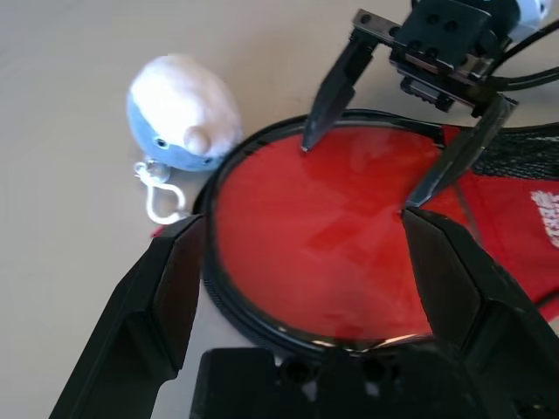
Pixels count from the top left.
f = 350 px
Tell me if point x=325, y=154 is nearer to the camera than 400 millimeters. yep
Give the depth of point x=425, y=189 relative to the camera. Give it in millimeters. Depth: 196 millimeters.
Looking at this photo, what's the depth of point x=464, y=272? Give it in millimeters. About 77 millimeters from the camera.
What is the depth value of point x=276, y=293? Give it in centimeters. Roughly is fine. 18 centimeters.
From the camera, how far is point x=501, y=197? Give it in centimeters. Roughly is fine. The camera is 20 centimeters from point x=501, y=197.
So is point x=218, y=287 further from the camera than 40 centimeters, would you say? nope
